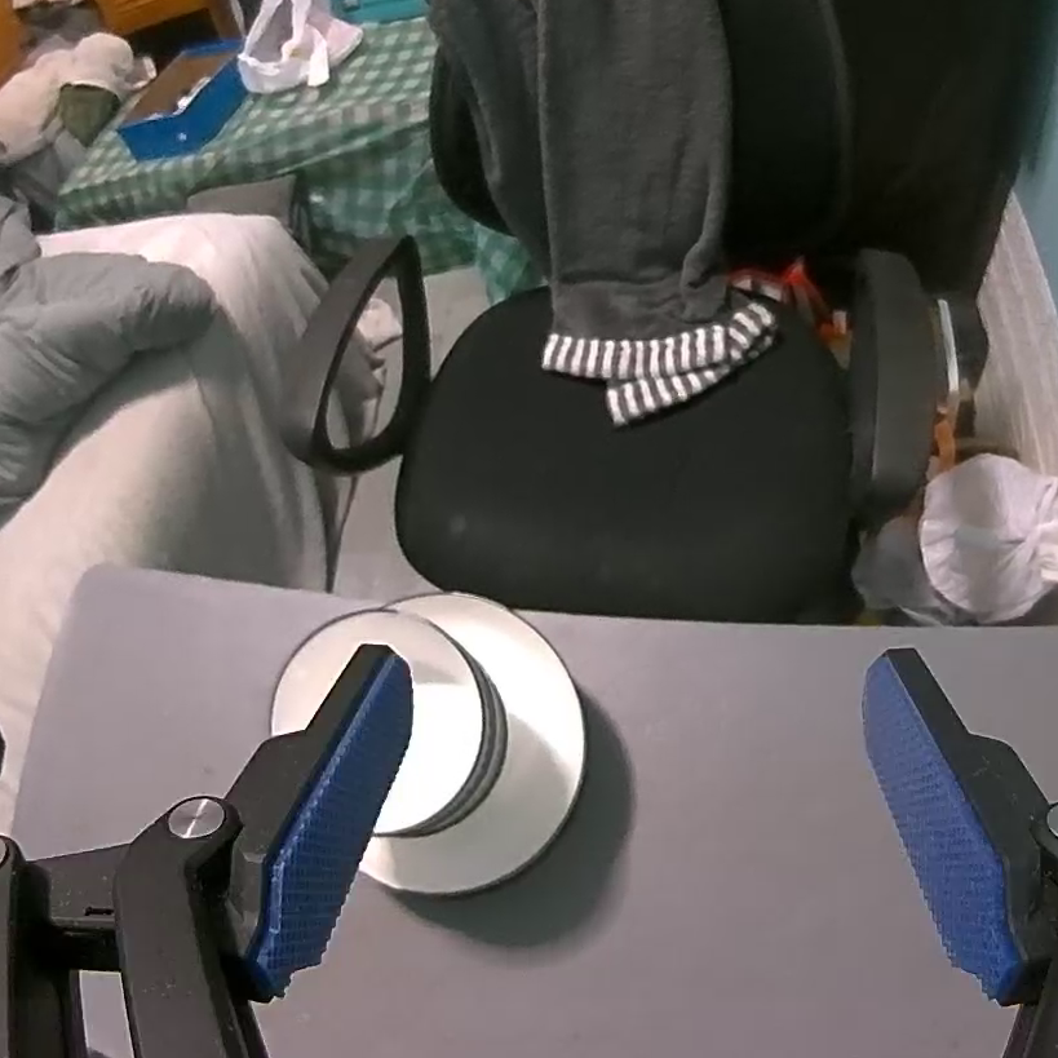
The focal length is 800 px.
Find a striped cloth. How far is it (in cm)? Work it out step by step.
Position in the image: (660, 373)
Edges: (582, 379), (778, 324)
Size in the image = √((778 - 582)² + (379 - 324)²) = 204 px
Real size ≈ 21.5 cm
Distance = focal length · real size / size in the image = 800 · 21.5 / 204 = 84.3 cm
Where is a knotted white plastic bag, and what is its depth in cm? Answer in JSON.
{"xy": [295, 47], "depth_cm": 143.3}
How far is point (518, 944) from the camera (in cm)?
38.7
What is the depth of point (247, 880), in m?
0.068
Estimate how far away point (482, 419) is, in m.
0.840
